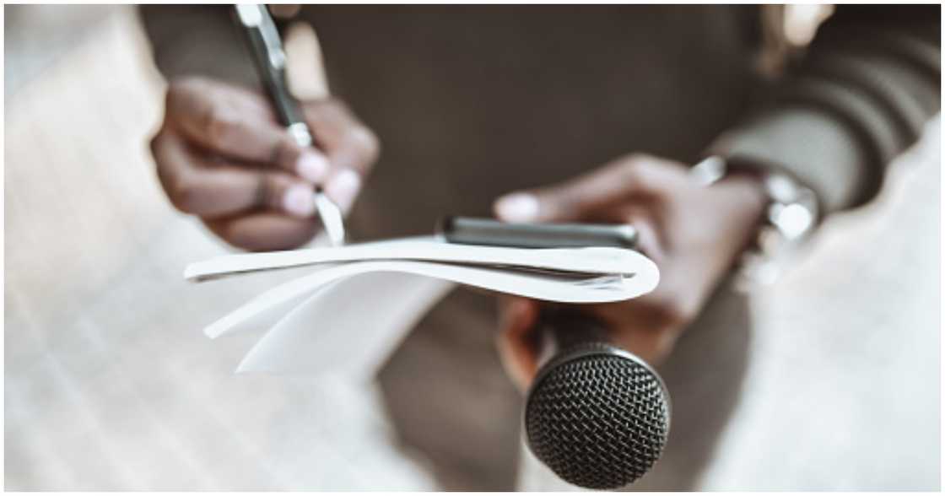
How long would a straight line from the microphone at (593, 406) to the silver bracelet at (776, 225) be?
Approx. 24.3 cm
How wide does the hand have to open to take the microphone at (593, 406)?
Approx. 5.0 cm
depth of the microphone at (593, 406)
Approx. 40.8 cm
